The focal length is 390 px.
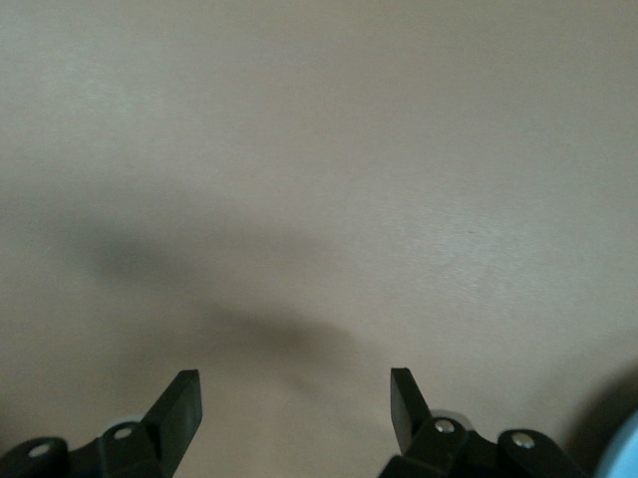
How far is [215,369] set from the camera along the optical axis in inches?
8.61

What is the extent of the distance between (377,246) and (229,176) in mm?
93

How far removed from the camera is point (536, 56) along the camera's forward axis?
0.728 ft

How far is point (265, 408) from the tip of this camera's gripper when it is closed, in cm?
6.9

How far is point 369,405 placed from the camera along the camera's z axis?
219mm

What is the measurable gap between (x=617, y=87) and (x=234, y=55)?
222mm

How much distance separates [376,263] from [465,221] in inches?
2.22

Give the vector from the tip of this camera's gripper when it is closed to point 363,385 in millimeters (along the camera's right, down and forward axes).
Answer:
(35, 23, 55)

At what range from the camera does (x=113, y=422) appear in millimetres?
218

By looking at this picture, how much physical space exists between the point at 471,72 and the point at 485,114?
26 millimetres

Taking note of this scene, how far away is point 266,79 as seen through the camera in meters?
0.220

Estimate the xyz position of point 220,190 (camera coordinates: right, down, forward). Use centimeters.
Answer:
(-5.7, -2.8, 22.0)

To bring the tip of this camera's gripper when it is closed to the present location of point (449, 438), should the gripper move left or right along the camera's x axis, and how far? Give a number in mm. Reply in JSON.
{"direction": "right", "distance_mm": 45}

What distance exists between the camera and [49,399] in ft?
0.715

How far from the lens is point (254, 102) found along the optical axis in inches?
8.67

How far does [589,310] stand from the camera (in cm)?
22.0

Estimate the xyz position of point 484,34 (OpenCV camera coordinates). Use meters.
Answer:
(0.095, -0.120, 0.222)

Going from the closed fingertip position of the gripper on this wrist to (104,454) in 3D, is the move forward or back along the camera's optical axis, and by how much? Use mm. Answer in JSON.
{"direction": "back", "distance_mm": 65}

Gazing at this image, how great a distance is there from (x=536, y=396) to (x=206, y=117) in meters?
0.248

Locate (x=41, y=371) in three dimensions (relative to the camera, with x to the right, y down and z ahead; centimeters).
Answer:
(-16.0, 7.5, 21.8)

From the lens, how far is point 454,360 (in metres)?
0.220

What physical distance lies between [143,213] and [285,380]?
0.125 meters
